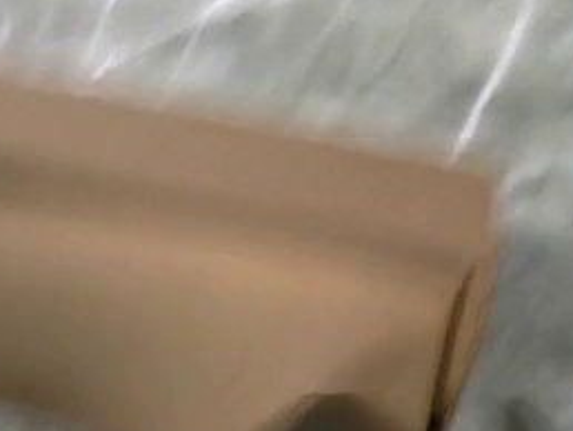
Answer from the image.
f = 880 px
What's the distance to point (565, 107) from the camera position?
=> It's about 23.6 cm away.
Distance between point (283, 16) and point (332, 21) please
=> The distance is about 1.4 cm.
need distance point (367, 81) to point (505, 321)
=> Around 7.6 cm.
